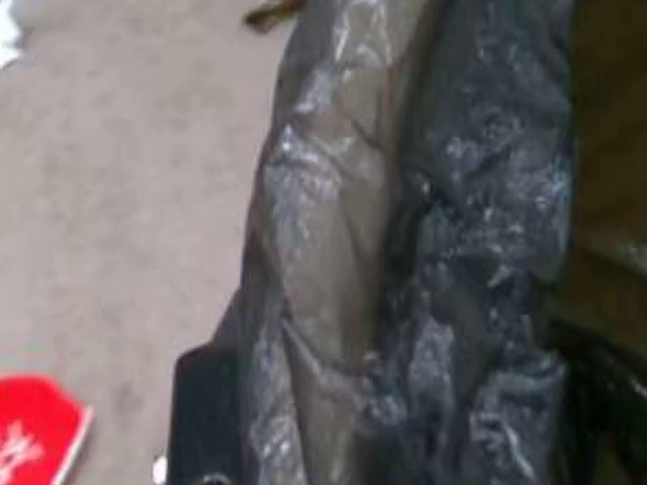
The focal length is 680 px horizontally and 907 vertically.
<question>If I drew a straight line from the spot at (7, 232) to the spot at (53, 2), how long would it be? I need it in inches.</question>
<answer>16.0</answer>
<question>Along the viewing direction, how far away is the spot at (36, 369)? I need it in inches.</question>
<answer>24.4</answer>
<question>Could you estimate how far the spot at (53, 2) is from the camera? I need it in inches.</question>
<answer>40.2</answer>
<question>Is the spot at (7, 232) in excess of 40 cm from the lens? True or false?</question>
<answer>True.</answer>
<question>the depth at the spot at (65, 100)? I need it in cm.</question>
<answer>88.2</answer>
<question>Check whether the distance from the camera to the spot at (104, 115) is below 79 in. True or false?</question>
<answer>True.</answer>
